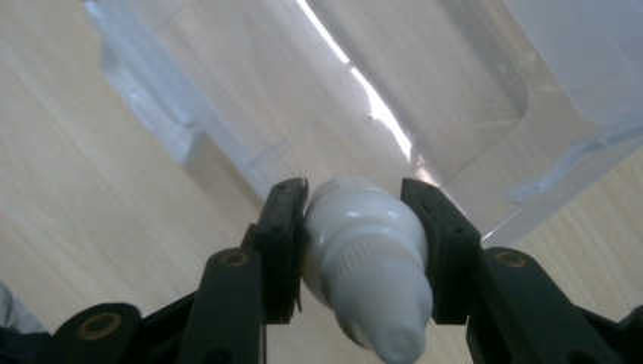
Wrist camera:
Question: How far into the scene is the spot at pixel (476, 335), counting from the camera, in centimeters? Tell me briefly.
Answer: In camera coordinates, the spot at pixel (476, 335) has a depth of 7.0 centimeters.

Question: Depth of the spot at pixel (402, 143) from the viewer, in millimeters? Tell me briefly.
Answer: From the lens, the spot at pixel (402, 143) is about 242 millimeters away.

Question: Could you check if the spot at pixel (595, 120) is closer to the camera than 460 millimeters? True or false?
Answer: True

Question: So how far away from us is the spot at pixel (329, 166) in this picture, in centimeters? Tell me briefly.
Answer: The camera sees the spot at pixel (329, 166) at a depth of 24.1 centimeters.

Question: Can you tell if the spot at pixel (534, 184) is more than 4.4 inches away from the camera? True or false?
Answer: True

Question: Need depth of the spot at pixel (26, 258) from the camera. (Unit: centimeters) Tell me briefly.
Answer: In camera coordinates, the spot at pixel (26, 258) has a depth of 23.8 centimeters.

